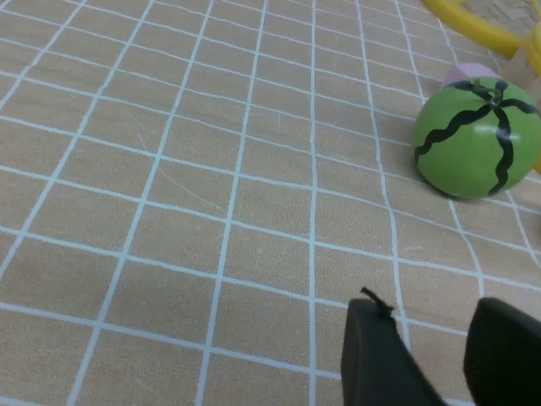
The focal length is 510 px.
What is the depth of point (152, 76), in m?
0.357
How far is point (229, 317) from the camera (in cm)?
23.5
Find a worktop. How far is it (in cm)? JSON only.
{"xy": [91, 226], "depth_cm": 25.2}
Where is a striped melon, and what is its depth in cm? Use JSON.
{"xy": [480, 141], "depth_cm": 29.4}
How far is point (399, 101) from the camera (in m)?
0.417
